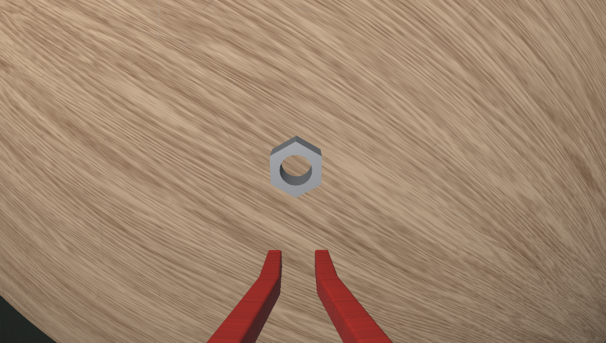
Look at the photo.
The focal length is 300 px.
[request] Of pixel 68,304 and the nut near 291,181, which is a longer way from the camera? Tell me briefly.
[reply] Pixel 68,304, I'd say.
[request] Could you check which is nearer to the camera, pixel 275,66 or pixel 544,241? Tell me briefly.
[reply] Pixel 275,66 is nearer the lens.
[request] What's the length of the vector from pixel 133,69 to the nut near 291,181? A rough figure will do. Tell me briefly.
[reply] 136 millimeters
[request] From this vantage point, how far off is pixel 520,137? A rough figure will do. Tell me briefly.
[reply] Maybe 194 millimeters.
